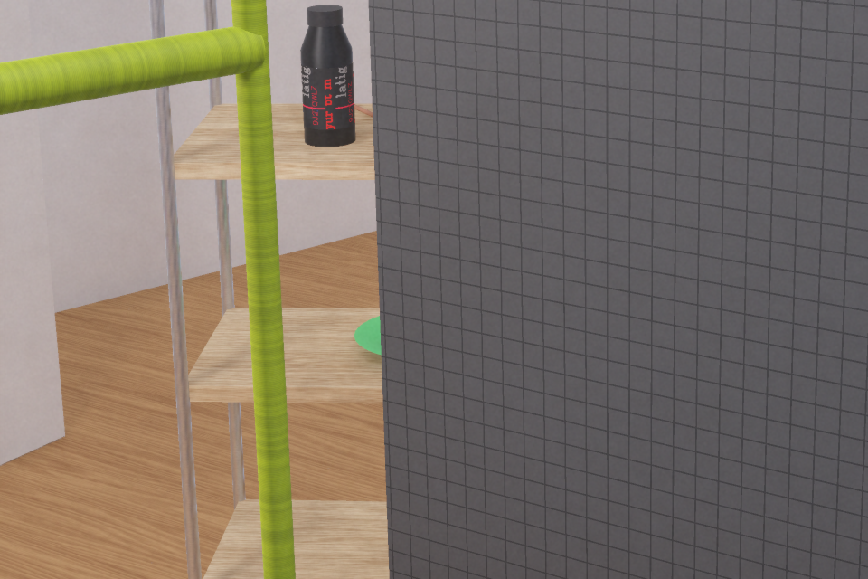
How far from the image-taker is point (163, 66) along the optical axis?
0.59 metres

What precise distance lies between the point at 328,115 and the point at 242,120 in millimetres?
1213

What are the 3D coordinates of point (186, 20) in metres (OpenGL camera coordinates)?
(-0.452, 0.491, -3.981)

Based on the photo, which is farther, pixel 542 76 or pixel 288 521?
pixel 542 76

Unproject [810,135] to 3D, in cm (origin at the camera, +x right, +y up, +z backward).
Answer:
(14.0, 5.7, -81.2)

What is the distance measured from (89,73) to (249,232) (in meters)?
0.08

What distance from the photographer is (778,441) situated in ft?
2.81

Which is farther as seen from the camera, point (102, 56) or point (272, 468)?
point (272, 468)

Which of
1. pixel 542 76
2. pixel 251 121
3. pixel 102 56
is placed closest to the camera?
pixel 102 56

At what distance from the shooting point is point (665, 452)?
890 millimetres

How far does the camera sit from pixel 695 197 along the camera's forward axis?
2.784 feet

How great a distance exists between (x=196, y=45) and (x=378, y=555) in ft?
4.68

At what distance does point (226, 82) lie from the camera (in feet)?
13.35

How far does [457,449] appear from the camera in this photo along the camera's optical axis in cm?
95.6

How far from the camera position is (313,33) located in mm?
1814

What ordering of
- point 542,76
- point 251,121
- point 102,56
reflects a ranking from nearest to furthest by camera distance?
point 102,56 < point 251,121 < point 542,76

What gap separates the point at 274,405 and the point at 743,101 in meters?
0.27

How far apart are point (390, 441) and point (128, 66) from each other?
1.385 feet

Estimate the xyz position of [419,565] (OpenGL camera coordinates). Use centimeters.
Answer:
(-0.7, -12.5, -98.9)

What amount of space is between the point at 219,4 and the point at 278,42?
6.22 inches

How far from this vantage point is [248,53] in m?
0.61

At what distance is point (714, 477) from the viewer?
879 mm

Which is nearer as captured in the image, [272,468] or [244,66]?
[244,66]
